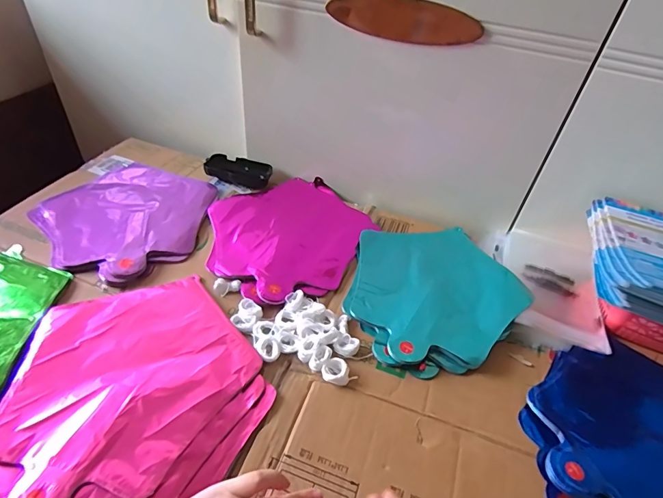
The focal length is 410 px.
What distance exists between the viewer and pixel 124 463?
35.1cm

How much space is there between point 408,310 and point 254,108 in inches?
16.28

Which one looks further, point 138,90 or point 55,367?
point 138,90

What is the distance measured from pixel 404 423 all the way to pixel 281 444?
12.4cm

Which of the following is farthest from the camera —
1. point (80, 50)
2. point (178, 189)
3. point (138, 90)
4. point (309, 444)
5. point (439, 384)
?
point (138, 90)

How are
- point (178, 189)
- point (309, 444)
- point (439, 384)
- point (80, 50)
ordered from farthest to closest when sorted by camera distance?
point (80, 50)
point (178, 189)
point (439, 384)
point (309, 444)

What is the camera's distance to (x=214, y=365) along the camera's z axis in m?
0.43

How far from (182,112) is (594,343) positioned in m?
1.11

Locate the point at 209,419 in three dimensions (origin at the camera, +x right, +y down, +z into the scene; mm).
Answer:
(-117, 163, 391)

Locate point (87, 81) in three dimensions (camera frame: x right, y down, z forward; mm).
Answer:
(-598, -412, 1002)

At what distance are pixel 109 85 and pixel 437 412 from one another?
1073 millimetres

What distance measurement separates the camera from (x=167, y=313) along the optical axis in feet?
1.56

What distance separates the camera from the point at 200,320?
472mm

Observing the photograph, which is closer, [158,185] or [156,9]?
[158,185]

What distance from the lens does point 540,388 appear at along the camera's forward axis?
1.465 ft

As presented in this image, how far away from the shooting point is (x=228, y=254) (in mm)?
555

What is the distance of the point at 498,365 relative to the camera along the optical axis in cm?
47.6

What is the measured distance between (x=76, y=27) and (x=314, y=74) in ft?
2.23

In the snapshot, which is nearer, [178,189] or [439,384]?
[439,384]

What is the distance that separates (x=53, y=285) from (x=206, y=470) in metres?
0.30

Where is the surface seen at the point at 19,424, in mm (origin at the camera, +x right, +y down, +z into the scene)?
(-283, 159, 370)

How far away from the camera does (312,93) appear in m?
0.65

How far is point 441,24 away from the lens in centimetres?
51.0
